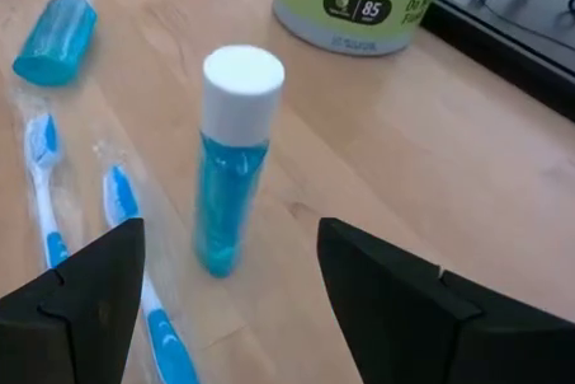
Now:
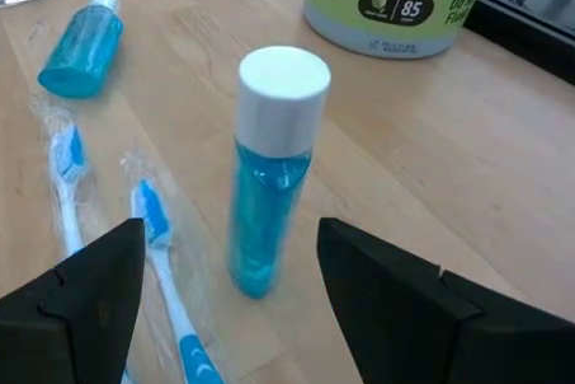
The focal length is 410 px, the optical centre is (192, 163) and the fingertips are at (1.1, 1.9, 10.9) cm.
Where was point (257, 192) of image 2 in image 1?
[219, 179]
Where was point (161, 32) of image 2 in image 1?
[135, 22]
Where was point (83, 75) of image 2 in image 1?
[57, 64]
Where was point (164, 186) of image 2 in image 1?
[135, 171]
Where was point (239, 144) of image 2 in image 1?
[203, 134]
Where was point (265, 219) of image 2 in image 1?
[226, 203]
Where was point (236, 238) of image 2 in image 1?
[201, 221]
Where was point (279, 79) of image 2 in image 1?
[239, 76]
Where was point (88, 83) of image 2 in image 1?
[62, 71]
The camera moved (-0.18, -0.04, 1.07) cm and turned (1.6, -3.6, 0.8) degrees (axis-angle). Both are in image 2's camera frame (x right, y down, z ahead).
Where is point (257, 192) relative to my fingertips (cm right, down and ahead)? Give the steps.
Match in image 1: (219, 179)
Lens distortion: small
With the camera's turn undone = (219, 179) rotated by (-1.6, 3.6, -0.8) degrees = (245, 190)
Parallax in x = 245 - 257 = -12 px
Pixels from centre = 245 - 192 = 53 px
Depth = (focal length * move right - pixels from centre * move ahead) / parallax = (410 * (-0.18) - 53 * 1.07) / (-12) = (-73.8 - 56.71) / (-12) = -130.51 / (-12) = 10.9 cm
Right of the camera = (x - centre x) * depth / focal length = (257 - 192) * 10.9 / 410 = 1.7 cm
Down from the camera = (y - centre y) * depth / focal length = (192 - 163) * 10.9 / 410 = 0.8 cm
Offset = (right, down, depth) - fingertips = (1.7, 0.8, 10.9) - (1.1, 1.9, 10.9) = (0.6, -1.1, 0.0) cm
Would the fingertips close on that exact spot? maybe
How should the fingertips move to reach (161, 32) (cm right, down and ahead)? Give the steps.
Match in image 1: (135, 22)
Lens distortion: small
With the camera's turn undone = (135, 22) rotated by (-1.6, 3.6, -0.8) degrees = (160, 36)
Parallax in y = 36 - 32 = 4 px, too small to triangulate
Depth by eye ≈ 28.1 cm
Right of the camera = (x - centre x) * depth / focal length = (161 - 192) * 28.1 / 410 = -2.1 cm
Down from the camera = (y - centre y) * depth / focal length = (32 - 163) * 28.1 / 410 = -9.0 cm
Offset = (right, down, depth) - fingertips = (-2.1, -9.0, 28.1) - (1.1, 1.9, 10.9) = (-3.2, -10.9, 17.2) cm
Would the fingertips close on that exact spot? no
